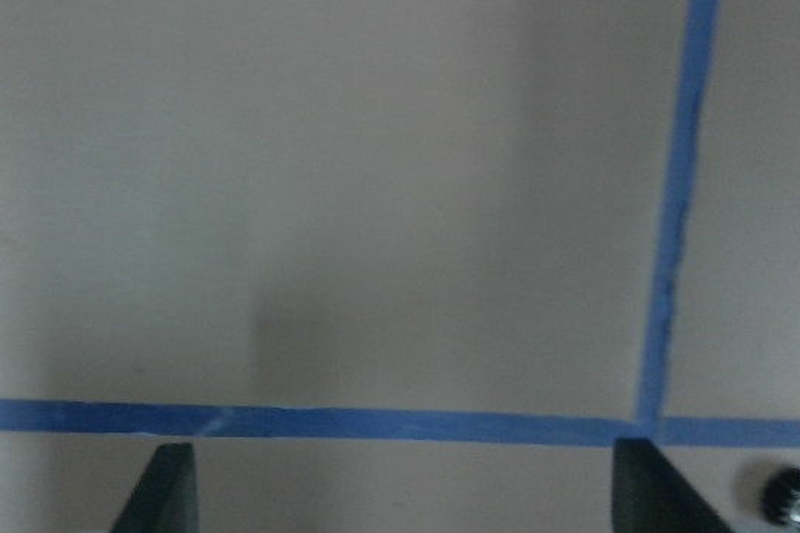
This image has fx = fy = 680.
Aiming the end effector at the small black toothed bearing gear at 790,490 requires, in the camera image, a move down.
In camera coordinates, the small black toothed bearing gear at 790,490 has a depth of 231mm.
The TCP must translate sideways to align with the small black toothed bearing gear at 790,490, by 138mm right.
